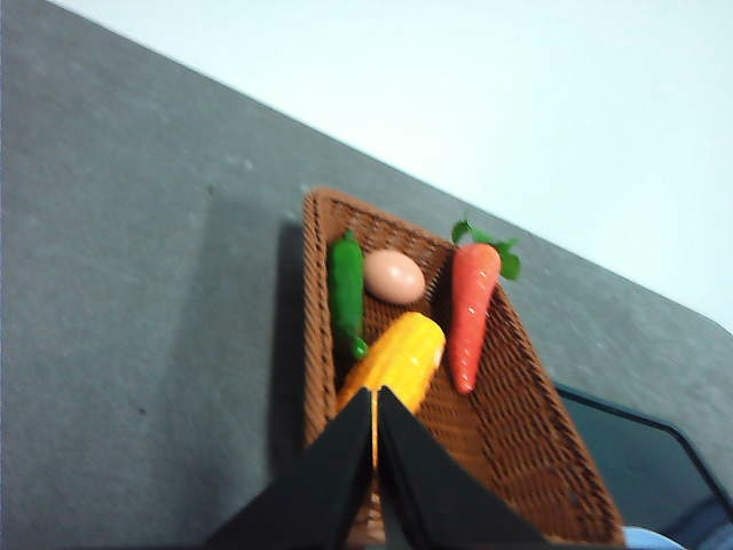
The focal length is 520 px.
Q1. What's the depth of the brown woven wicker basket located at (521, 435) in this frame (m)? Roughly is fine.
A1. 0.36 m

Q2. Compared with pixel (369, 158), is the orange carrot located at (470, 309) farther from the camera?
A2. no

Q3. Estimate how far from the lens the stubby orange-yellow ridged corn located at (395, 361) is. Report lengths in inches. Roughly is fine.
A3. 12 in

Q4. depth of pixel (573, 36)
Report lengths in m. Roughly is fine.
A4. 0.71 m

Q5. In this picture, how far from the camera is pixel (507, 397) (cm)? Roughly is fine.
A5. 39 cm

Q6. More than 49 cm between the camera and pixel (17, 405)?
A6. no

